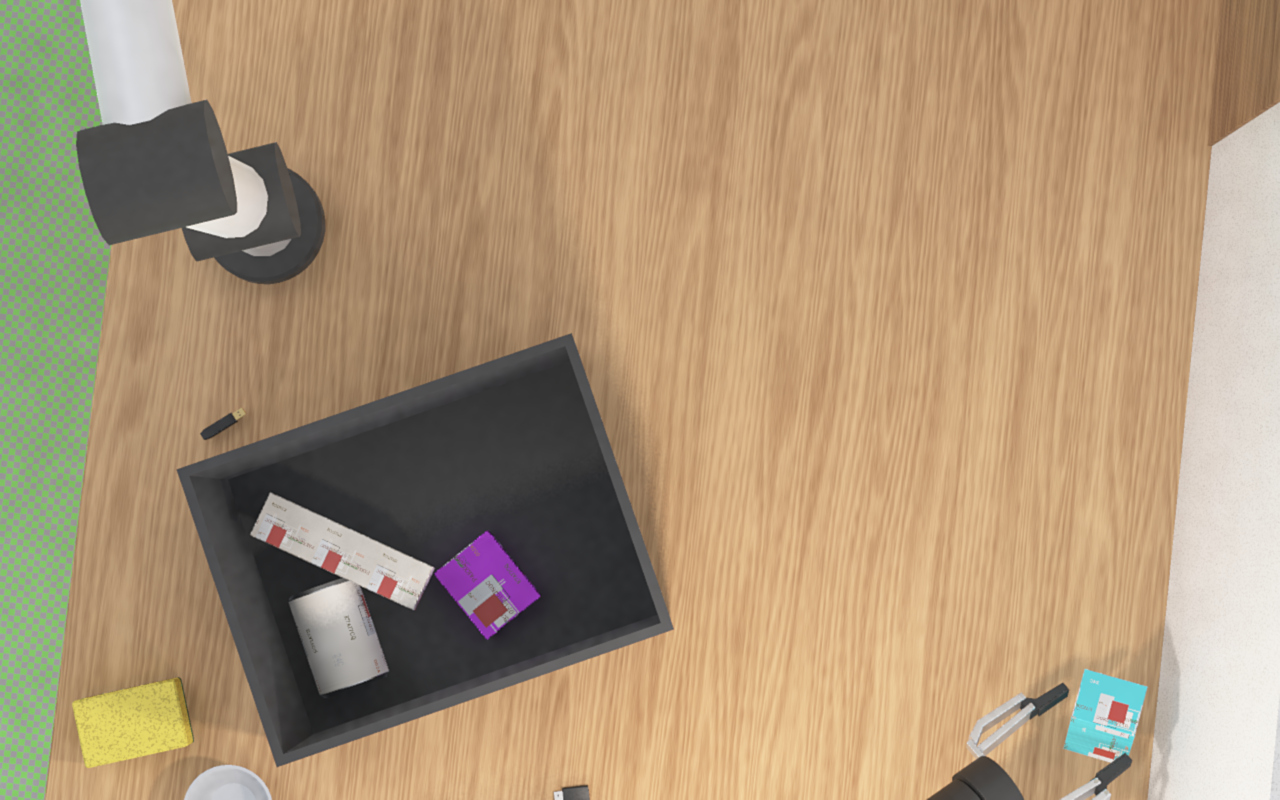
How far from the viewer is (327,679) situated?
246.0cm

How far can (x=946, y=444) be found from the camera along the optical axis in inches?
100.12

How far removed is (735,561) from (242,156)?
0.660 m

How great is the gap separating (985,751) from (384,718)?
0.596 metres

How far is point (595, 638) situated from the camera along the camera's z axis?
2.476 meters

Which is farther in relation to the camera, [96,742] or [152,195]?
[96,742]

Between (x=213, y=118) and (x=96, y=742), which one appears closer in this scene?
(x=213, y=118)

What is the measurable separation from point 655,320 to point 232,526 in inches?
19.17

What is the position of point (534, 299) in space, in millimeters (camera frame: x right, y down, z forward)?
(-111, -106, 2550)

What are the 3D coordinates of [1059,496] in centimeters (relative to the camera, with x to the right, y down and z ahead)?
(43.9, 10.1, 254.0)

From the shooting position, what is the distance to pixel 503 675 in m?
2.360

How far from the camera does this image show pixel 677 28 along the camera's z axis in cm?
256.4

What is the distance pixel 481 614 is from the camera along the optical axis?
2503 mm

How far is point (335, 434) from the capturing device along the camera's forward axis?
2.435 meters

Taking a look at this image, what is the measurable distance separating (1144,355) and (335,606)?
88.1 centimetres

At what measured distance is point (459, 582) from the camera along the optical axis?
2.505 m
